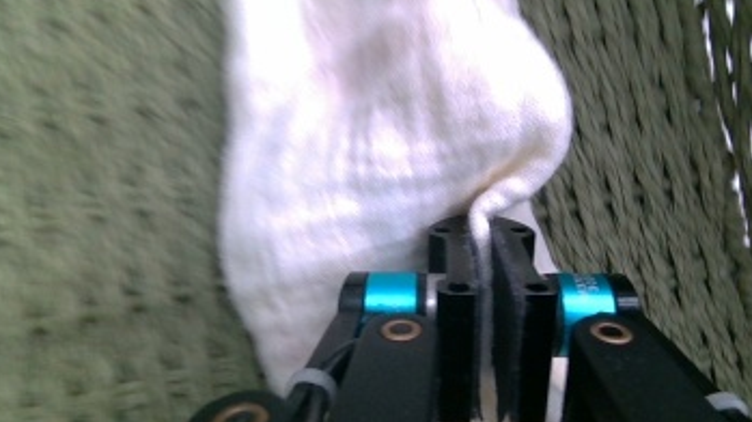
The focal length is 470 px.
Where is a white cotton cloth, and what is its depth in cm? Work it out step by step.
Pixel: (401, 102)
Endpoints: (223, 184), (541, 184)
Apparent size = 541 - 223 = 318 px
True size ≈ 7.2 cm
Depth = focal length * true size / apparent size = 470 * 7.2 / 318 = 10.6 cm
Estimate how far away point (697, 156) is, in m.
0.135
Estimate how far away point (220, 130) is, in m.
0.112
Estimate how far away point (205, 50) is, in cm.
11.7
